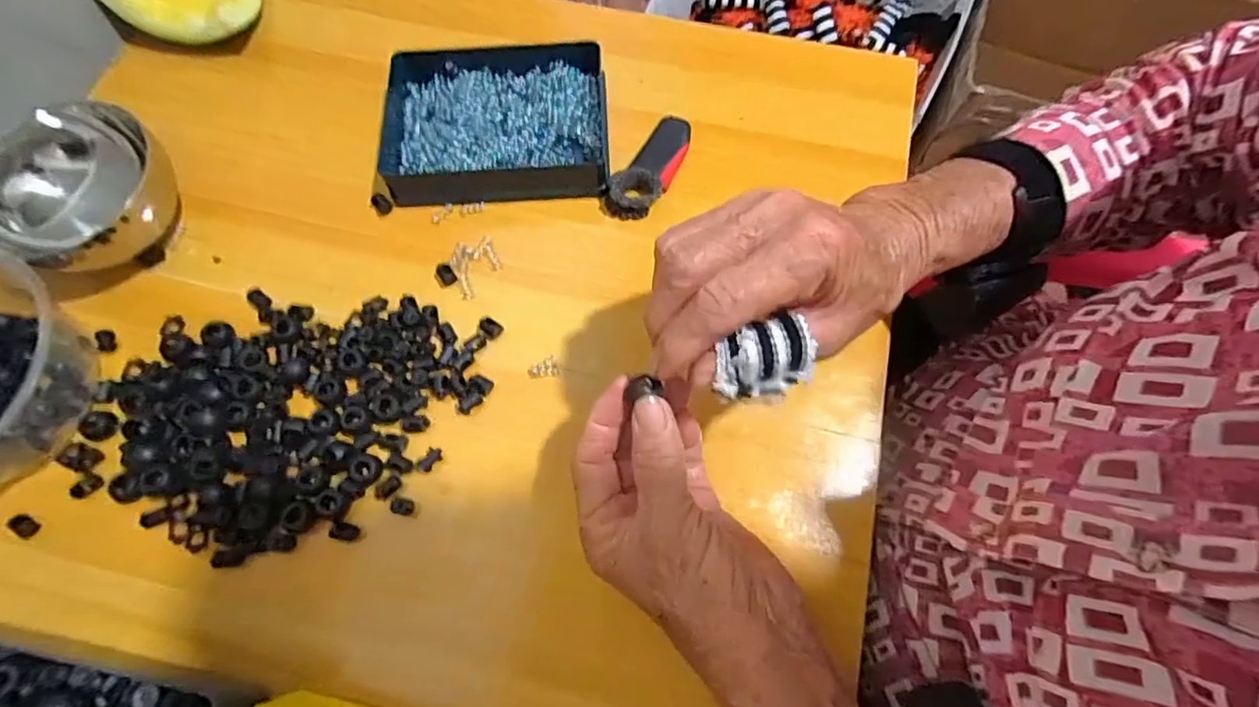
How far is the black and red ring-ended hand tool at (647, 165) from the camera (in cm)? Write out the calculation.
Edge pixels: (690, 124), (611, 216)
Actual size parallel to the image plane ≈ 8.2 cm
Size in the image = √((690 − 611)² + (216 − 124)²) = 121 px
Focal length ≈ 570 px
Depth = focal length × actual size ÷ size in the image = 570 × 8.2 ÷ 121 = 38.6 cm
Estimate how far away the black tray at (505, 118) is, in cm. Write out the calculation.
Edge pixels: (380, 130), (607, 118)
Actual size parallel to the image plane ≈ 15.6 cm
Size in the image = √((607 − 380)² + (130 − 118)²) = 227 px
Depth = focal length × actual size ÷ size in the image = 570 × 15.6 ÷ 227 = 39.2 cm
